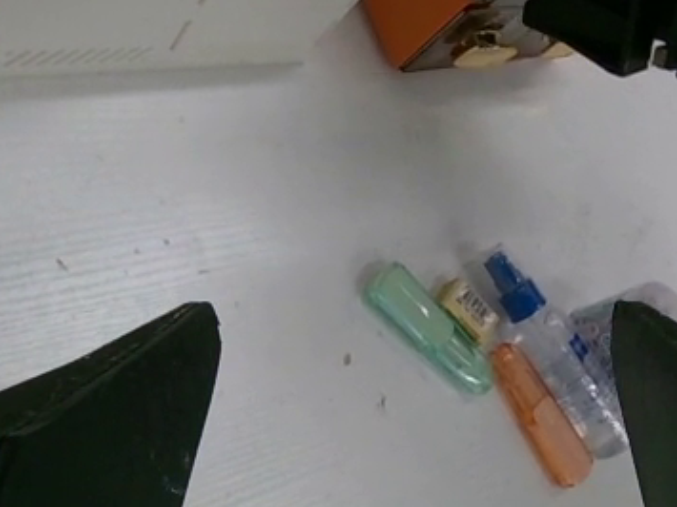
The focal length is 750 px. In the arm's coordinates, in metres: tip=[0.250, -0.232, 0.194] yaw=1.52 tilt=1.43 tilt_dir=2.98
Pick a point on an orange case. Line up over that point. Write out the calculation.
Orange case: at (542, 416)
Where the gripper would land: (134, 470)
Error right in the image ≈ 0.203 m
Error up in the image ≈ 0.049 m
Image right, in the arm's axes = (cos(yaw), sin(yaw)) = (cos(1.52), sin(1.52)) = (0.051, 0.999)
Image up, in the arm's axes = (-sin(yaw), cos(yaw)) = (-0.999, 0.051)
Move = error right * image right + error up * image up = 0.203 * (0.051, 0.999) + 0.049 * (-0.999, 0.051) = (-0.039, 0.205) m
New position = tip + move = (0.250, -0.232) + (-0.039, 0.205) = (0.211, -0.027) m
Distance to move = sqrt((-0.039)^2 + 0.205^2) = 0.209 m
Lined up before the move (within 0.02 m)? 0.209 >= 0.02, so no
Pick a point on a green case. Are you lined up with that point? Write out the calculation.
Green case: at (424, 324)
Where the gripper would land: (134, 470)
Error right in the image ≈ 0.124 m
Error up in the image ≈ 0.083 m
Image right, in the arm's axes = (cos(yaw), sin(yaw)) = (cos(1.52), sin(1.52)) = (0.051, 0.999)
Image up, in the arm's axes = (-sin(yaw), cos(yaw)) = (-0.999, 0.051)
Move = error right * image right + error up * image up = 0.124 * (0.051, 0.999) + 0.083 * (-0.999, 0.051) = (-0.077, 0.128) m
New position = tip + move = (0.250, -0.232) + (-0.077, 0.128) = (0.173, -0.104) m
Distance to move = sqrt((-0.077)^2 + 0.128^2) = 0.149 m
Lined up (within 0.02 m)? 0.149 >= 0.02, so no
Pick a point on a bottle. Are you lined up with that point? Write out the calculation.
Bottle: at (557, 349)
Where the gripper would land: (134, 470)
Error right in the image ≈ 0.206 m
Error up in the image ≈ 0.085 m
Image right, in the arm's axes = (cos(yaw), sin(yaw)) = (cos(1.52), sin(1.52)) = (0.051, 0.999)
Image up, in the arm's axes = (-sin(yaw), cos(yaw)) = (-0.999, 0.051)
Move = error right * image right + error up * image up = 0.206 * (0.051, 0.999) + 0.085 * (-0.999, 0.051) = (-0.074, 0.210) m
New position = tip + move = (0.250, -0.232) + (-0.074, 0.210) = (0.176, -0.022) m
Distance to move = sqrt((-0.074)^2 + 0.210^2) = 0.223 m
Lined up (within 0.02 m)? 0.223 >= 0.02, so no
